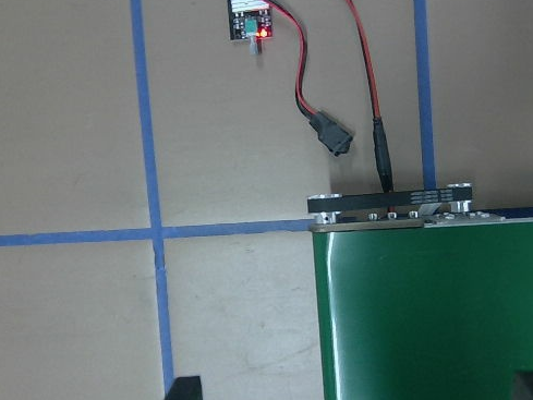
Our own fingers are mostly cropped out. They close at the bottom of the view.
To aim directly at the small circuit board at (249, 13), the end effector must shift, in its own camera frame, up.
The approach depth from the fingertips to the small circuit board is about 11.0 inches.
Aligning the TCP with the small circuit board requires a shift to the left.
